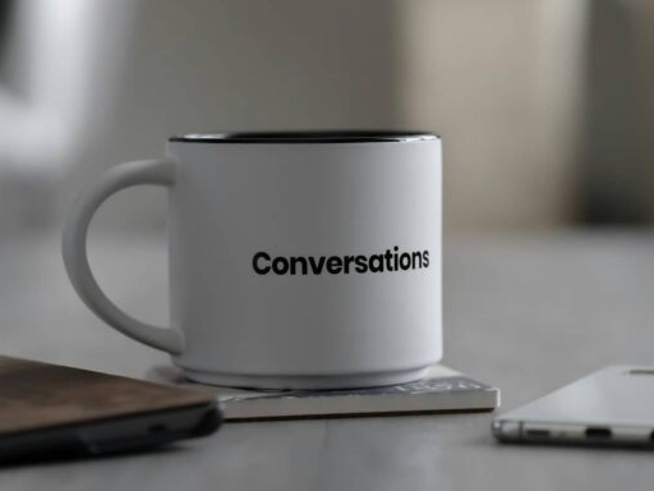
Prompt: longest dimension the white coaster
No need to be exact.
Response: It's about 0.11 meters long.

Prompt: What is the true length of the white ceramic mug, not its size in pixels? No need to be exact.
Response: around 0.12 meters

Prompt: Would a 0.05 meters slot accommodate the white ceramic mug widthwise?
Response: Nope.

